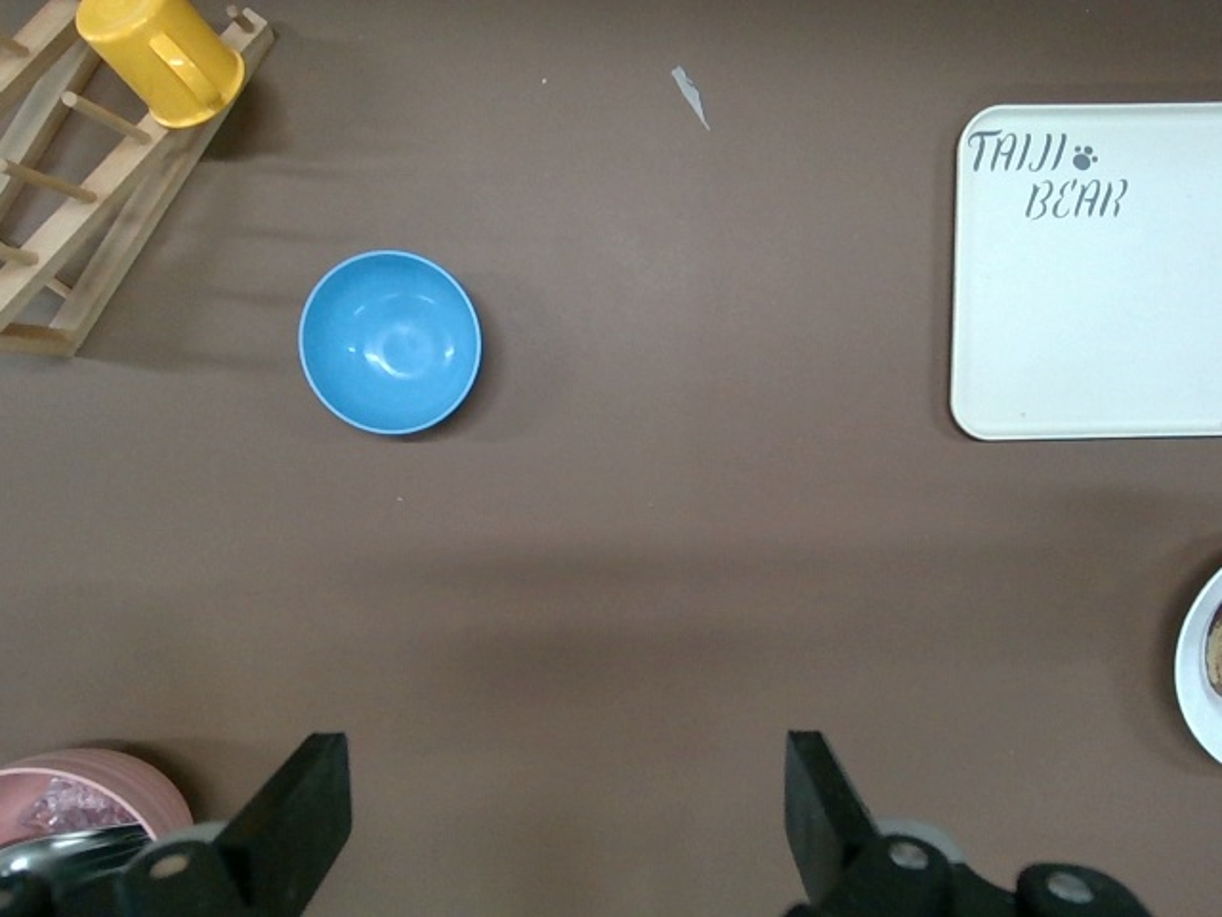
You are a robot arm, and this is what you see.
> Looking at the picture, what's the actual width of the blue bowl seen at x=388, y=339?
Around 5.2 in
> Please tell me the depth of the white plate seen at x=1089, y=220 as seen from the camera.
Around 23.4 in
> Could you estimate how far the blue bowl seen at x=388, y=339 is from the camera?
Around 22.8 in
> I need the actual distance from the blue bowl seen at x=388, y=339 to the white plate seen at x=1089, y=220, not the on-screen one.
Around 22.5 in
